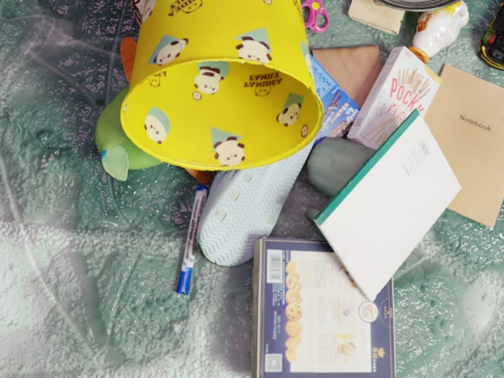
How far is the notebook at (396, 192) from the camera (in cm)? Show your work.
Edges: (441, 151), (340, 262)
Real size across the line of sight ≈ 19.3 cm
Size in pixels = √((441 - 340)² + (262 - 151)²) = 150 px
Focal length ≈ 800 px
Depth = focal length × real size / size in pixels = 800 × 19.3 / 150 = 102.9 cm
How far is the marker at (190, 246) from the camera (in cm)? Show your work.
Edges: (201, 184), (181, 295)
Real size across the line of sight ≈ 15.0 cm
Size in pixels = √((201 - 181)² + (295 - 184)²) = 113 px
Depth = focal length × real size / size in pixels = 800 × 15.0 / 113 = 106.2 cm
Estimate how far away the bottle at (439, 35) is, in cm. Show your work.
Edges: (413, 52), (463, 1)
Real size across the line of sight ≈ 10.5 cm
Size in pixels = √((463 - 413)² + (52 - 1)²) = 71 px
Depth = focal length × real size / size in pixels = 800 × 10.5 / 71 = 118.3 cm
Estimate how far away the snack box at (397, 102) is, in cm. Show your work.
Edges: (420, 59), (373, 149)
Real size across the line of sight ≈ 14.4 cm
Size in pixels = √((420 - 373)² + (149 - 59)²) = 102 px
Depth = focal length × real size / size in pixels = 800 × 14.4 / 102 = 112.9 cm
